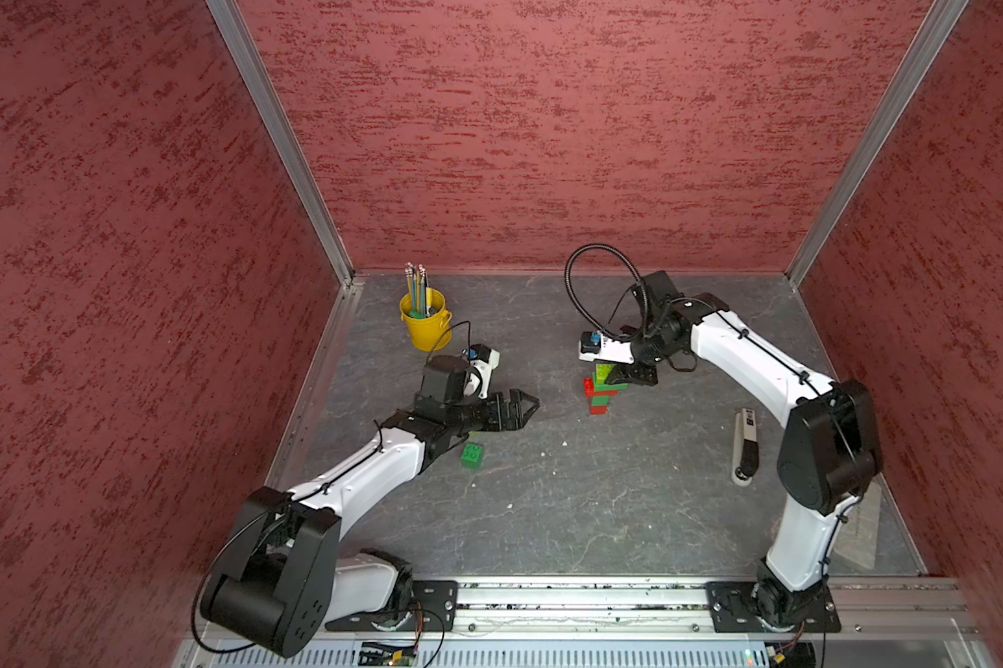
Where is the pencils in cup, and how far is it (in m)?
(418, 289), 1.008 m
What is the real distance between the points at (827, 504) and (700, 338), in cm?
23.6
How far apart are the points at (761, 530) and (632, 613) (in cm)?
27.5
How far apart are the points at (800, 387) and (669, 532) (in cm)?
44.3
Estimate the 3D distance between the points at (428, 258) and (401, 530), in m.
0.67
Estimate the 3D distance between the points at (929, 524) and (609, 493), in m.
0.57
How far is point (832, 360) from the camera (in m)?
1.13
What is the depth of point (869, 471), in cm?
51.5
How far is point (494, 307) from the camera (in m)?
1.17
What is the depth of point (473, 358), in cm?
79.8
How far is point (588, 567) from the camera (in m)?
0.80
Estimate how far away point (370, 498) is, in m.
0.53
